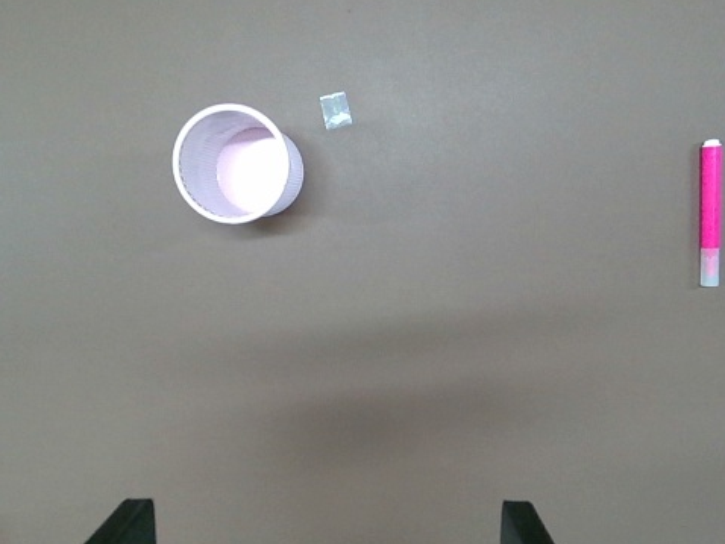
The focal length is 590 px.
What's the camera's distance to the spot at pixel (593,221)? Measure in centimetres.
The spot at pixel (593,221) sits about 52.9 centimetres away.

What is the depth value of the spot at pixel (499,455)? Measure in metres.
Maybe 0.563 metres.

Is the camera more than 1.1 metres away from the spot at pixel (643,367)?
no

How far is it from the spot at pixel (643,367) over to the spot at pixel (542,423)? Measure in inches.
That's roughly 4.3 inches.

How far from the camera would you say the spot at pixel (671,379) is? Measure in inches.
Close to 21.5 inches.

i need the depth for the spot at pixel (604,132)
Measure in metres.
0.518 metres.

